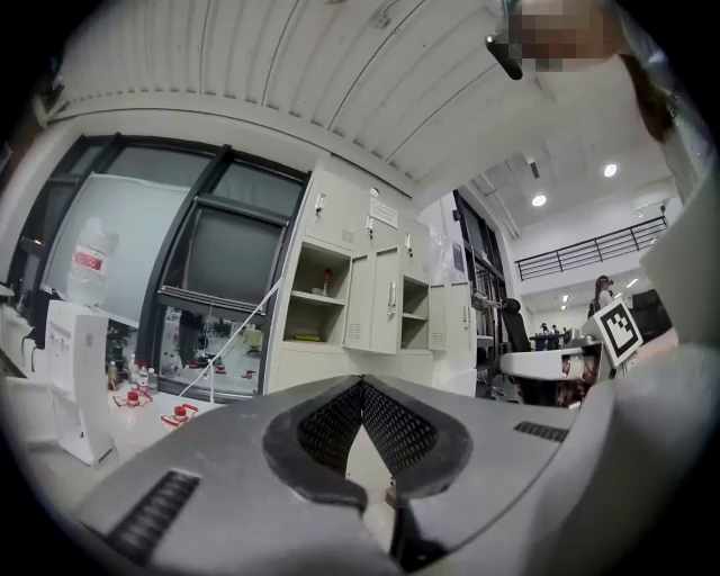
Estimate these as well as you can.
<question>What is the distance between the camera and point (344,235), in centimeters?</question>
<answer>It's 83.3 cm away.</answer>
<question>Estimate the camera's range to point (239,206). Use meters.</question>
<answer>1.190 m from the camera.</answer>
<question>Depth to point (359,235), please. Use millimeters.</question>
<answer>Maybe 881 mm.</answer>
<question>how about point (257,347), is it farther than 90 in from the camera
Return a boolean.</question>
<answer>False</answer>
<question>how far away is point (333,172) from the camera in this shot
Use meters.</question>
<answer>Estimated at 1.491 m.</answer>
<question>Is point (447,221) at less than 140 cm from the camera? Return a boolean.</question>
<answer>False</answer>
